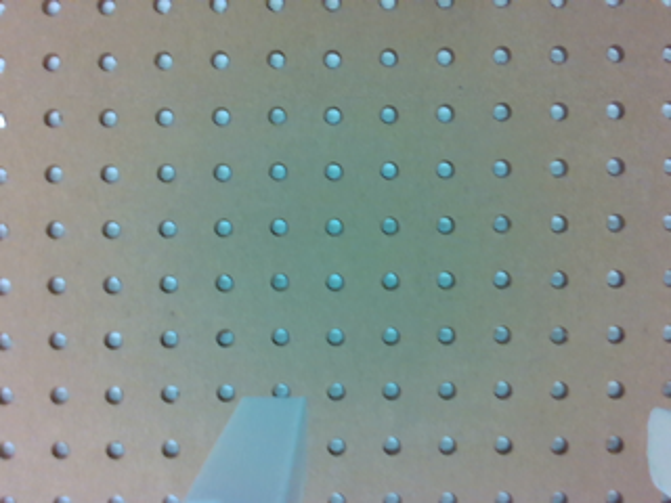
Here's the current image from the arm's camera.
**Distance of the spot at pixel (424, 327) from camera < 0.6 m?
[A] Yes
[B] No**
A

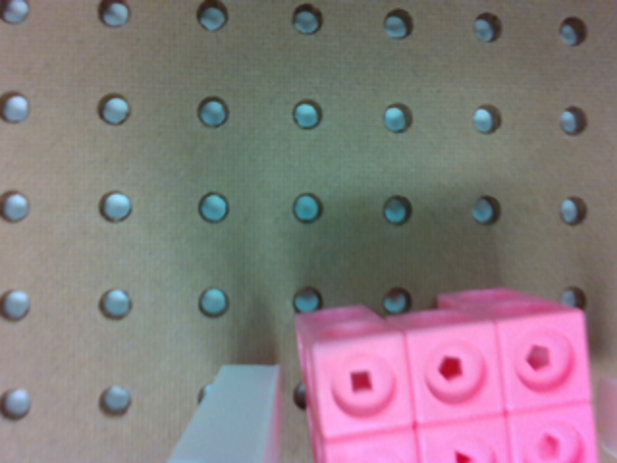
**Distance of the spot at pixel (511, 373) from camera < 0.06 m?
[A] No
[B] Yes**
A

